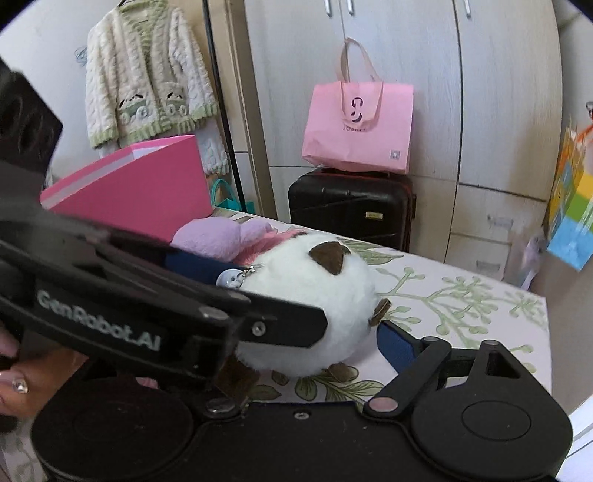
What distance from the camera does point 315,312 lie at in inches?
4.36

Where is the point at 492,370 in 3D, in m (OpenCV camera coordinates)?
(0.065, 0.036, 0.072)

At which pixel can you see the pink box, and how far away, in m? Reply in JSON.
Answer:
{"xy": [141, 192], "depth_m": 0.254}

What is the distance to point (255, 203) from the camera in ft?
4.262

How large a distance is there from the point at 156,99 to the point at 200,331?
1.141m

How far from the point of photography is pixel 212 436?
0.154ft

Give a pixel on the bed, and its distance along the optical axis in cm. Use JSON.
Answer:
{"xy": [463, 296], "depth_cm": 19.4}

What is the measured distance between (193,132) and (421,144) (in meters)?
0.945

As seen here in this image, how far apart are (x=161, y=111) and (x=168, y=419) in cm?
114.8

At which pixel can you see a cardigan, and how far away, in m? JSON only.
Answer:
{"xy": [148, 74], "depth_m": 0.772}

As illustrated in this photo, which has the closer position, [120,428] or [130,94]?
[120,428]

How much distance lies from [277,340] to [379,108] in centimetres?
74.0

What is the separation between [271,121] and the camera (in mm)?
920

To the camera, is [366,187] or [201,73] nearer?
[366,187]

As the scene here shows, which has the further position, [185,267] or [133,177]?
[133,177]

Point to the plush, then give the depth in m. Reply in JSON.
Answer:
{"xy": [314, 296], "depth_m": 0.117}

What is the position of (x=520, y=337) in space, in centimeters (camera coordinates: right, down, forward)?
(16.3, 5.5, 15.2)

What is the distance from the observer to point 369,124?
0.671 m

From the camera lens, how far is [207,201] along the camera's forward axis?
1.126 ft

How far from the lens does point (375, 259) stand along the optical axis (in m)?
0.241

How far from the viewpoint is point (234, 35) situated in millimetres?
850
